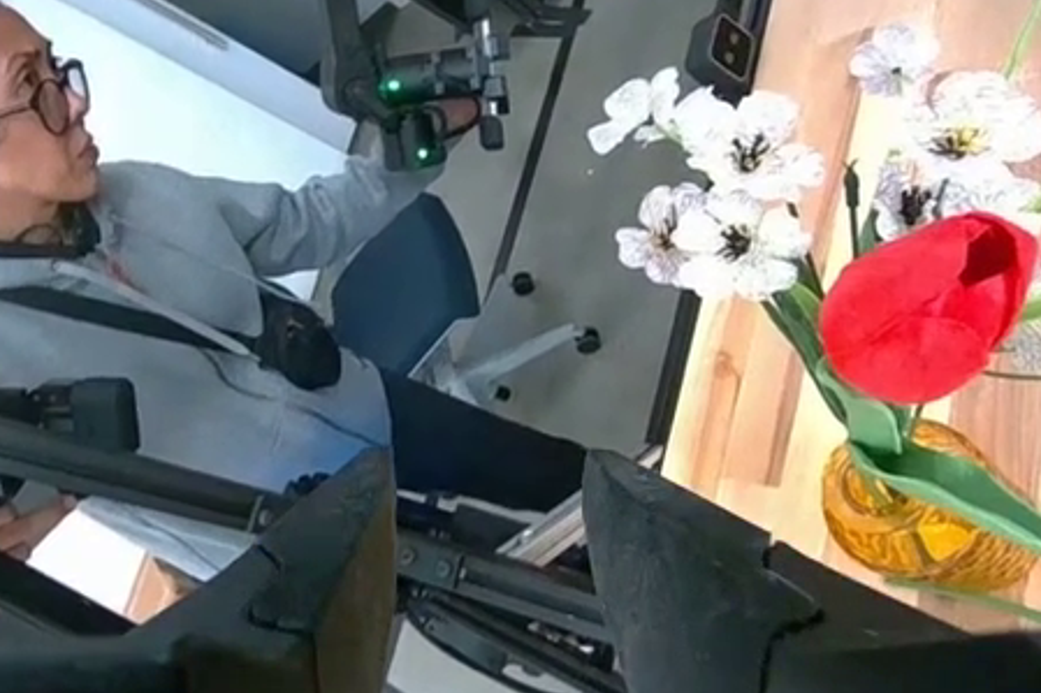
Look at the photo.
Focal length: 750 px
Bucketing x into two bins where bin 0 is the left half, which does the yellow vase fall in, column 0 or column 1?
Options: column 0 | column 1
column 1

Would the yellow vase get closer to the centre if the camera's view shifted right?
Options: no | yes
yes

